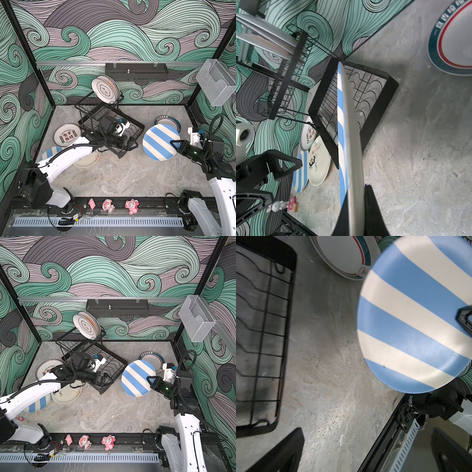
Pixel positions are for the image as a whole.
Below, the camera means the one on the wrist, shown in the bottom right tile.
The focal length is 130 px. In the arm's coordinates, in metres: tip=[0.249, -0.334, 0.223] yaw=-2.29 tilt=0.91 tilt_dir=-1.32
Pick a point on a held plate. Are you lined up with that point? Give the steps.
Held plate: pixel (416, 318)
Where the gripper would land if it went straight down: (301, 408)
Gap right in the picture: about 0.093 m
Gap up in the picture: about 0.120 m
Picture right, in the arm's axes = (cos(yaw), sin(yaw)) = (cos(-2.29), sin(-2.29)) = (-0.659, -0.752)
Picture up, in the arm's axes = (-sin(yaw), cos(yaw)) = (0.752, -0.659)
Move = gap right * picture right + gap up * picture up = 0.093 * (-0.659, -0.752) + 0.120 * (0.752, -0.659) = (0.029, -0.149) m
New position = tip + move = (0.249, -0.334) + (0.029, -0.149) = (0.278, -0.483) m
Length of the move = sqrt(0.029^2 + (-0.149)^2) = 0.152 m
Lined up (within 0.02 m)? 0.152 >= 0.02, so no
